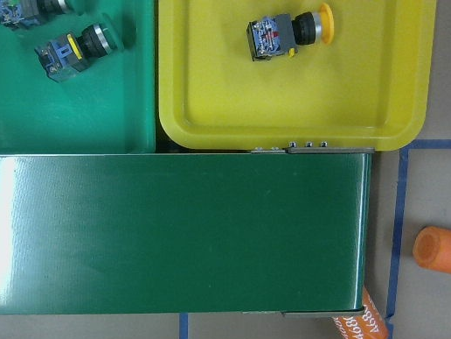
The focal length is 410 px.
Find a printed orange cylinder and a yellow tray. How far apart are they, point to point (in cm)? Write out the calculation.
Printed orange cylinder: at (361, 330), depth ≈ 41.9 cm
Yellow tray: at (354, 92), depth ≈ 42.4 cm
Gap in the image plane ≈ 24.7 cm
Depth gap = 42.4 - 41.9 = 0.5 cm
Straight-line distance = √(gap in the image plane² + depth gap²) = √(24.7² + 0.5²) = 24.7 cm
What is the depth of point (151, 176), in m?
0.365
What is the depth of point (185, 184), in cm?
36.7
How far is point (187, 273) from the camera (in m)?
0.379
